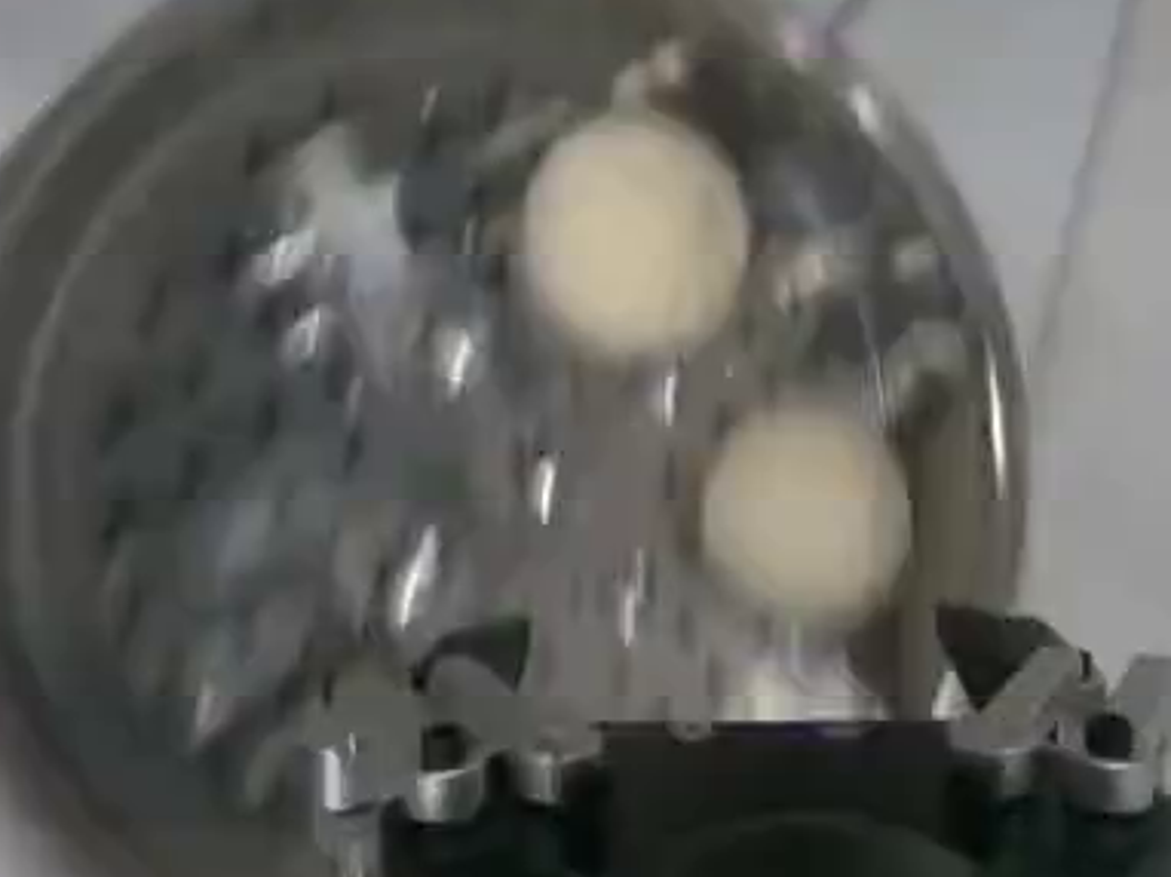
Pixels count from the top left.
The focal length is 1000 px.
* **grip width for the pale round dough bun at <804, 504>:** 6.8 cm
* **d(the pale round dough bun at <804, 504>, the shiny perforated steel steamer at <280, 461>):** 16.2 cm
